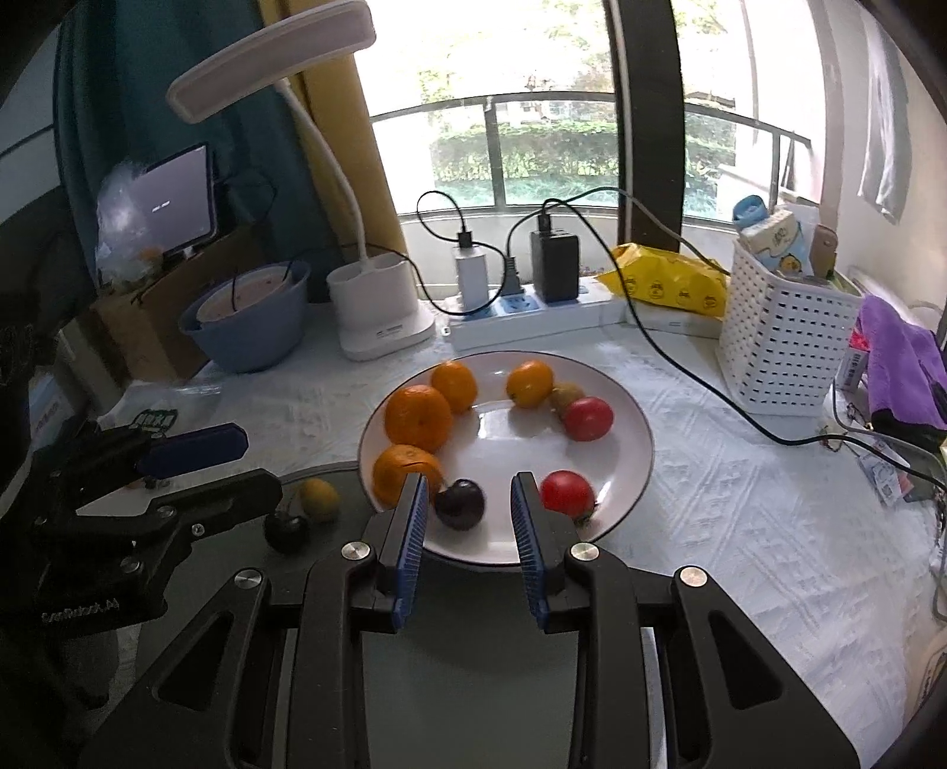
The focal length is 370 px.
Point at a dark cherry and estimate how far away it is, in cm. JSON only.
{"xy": [458, 502], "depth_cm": 17.9}
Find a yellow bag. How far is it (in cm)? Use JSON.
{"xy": [662, 284], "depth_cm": 30.6}
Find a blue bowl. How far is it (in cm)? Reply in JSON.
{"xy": [248, 332], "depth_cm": 30.6}
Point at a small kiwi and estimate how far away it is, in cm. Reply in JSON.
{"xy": [564, 395], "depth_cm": 24.2}
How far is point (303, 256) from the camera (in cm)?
42.7
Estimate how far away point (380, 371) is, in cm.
33.4
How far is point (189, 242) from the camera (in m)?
0.383
